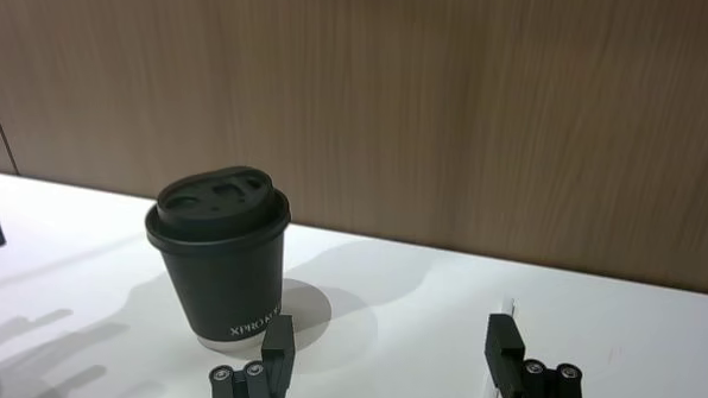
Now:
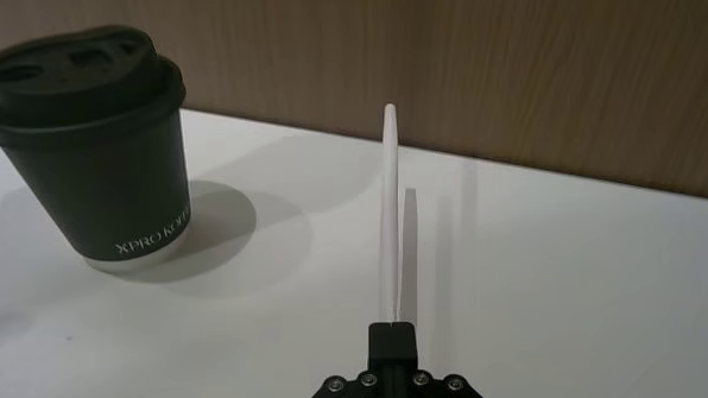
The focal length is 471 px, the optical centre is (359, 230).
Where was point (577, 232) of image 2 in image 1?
[600, 324]
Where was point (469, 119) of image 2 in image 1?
[503, 229]
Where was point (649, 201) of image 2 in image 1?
[662, 298]
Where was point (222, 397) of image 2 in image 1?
out of view
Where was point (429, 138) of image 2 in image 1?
[469, 244]
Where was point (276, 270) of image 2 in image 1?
[350, 351]
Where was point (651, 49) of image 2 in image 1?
[647, 176]
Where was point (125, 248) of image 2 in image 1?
[236, 331]
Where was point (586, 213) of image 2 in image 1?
[607, 307]
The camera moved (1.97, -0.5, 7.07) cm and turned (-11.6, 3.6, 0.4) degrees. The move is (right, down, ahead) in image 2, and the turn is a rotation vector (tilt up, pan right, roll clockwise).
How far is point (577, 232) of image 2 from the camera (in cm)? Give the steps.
Same point in image 1: (600, 324)
Lens distortion: small
With the camera's turn undone = (600, 324) rotated by (11.6, -3.6, -0.4) degrees = (560, 225)
Parallax in x = 560 - 577 = -17 px
Pixels from centre = 560 - 359 = 201 px
Depth = (focal length * move right - pixels from centre * move ahead) / parallax = (471 * 1.97 - 201 * 7.07) / (-17) = (927.87 - 1421.07) / (-17) = -493.2 / (-17) = 29.0 cm
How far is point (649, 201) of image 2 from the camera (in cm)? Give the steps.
Same point in image 1: (662, 298)
Lens distortion: small
With the camera's turn undone = (662, 298) rotated by (11.6, -3.6, -0.4) degrees = (620, 199)
Parallax in x = 620 - 649 = -29 px
Pixels from centre = 620 - 359 = 261 px
Depth = (focal length * move right - pixels from centre * move ahead) / parallax = (471 * 1.97 - 261 * 7.07) / (-29) = (927.87 - 1845.27) / (-29) = -917.4 / (-29) = 31.6 cm
